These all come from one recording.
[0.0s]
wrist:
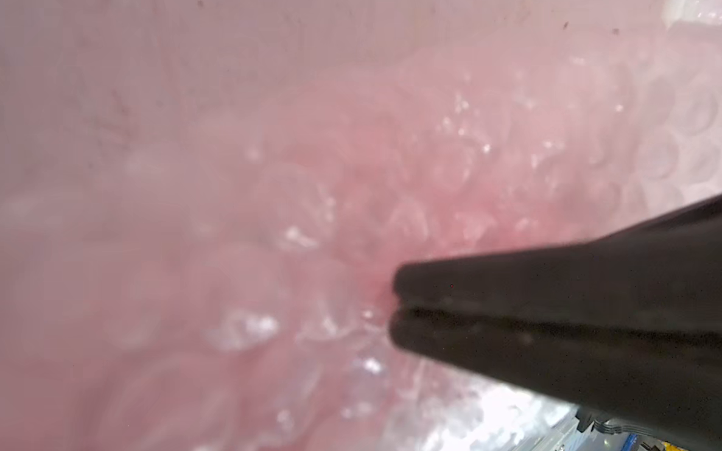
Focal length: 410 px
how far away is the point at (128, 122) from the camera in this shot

7.4 centimeters

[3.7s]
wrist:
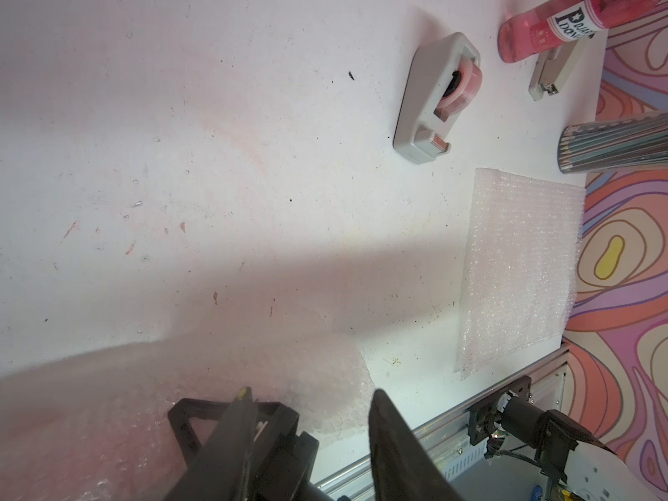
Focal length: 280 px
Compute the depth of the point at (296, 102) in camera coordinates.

25.2 centimeters

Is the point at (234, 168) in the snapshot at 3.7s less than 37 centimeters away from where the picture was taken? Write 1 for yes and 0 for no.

1

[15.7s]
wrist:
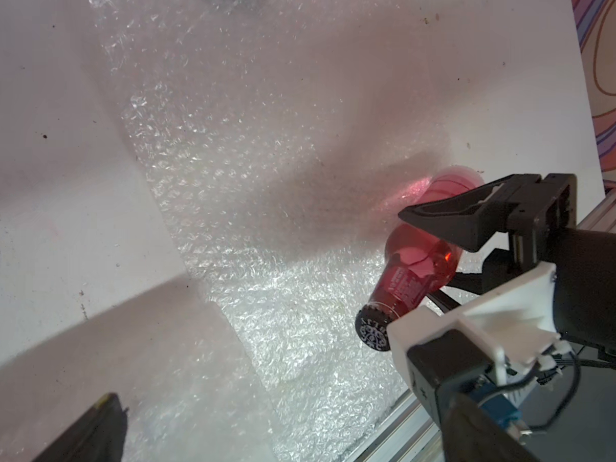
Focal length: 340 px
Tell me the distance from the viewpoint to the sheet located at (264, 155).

27.0 centimeters

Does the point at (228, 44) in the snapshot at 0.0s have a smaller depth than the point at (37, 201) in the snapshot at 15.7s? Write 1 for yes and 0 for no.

1

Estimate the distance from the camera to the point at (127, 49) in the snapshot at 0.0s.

7.1 centimeters

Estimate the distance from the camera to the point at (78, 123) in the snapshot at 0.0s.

7.1 centimeters

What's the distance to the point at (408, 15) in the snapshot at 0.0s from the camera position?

9.5 centimeters

